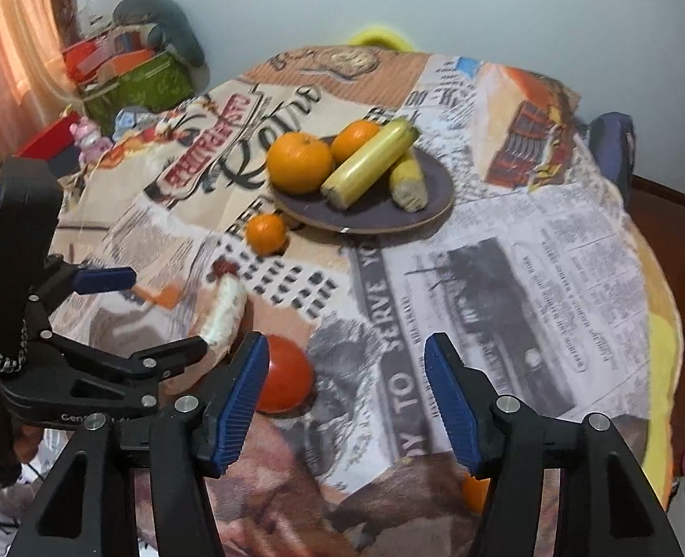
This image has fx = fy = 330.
Tell me how far into the scene the point at column 579, row 238 sits, measured from the camera.
Along the camera's viewing axis, the point at column 579, row 238 is 27.3 cm out.
Which object lies further away from the lens, the point at column 463, row 482 or the point at column 588, row 86?
Of the point at column 463, row 482 and the point at column 588, row 86, the camera is farther from the point at column 588, row 86.
Which one is closer to the lens, the point at column 401, row 214 or the point at column 310, row 482, in this image?
The point at column 401, row 214 and the point at column 310, row 482 differ in depth, and the closer of them is the point at column 310, row 482.
The point at column 463, row 482 from the point at column 401, row 214, distance?
The estimated distance from the point at column 401, row 214 to the point at column 463, row 482 is 23.7 cm.
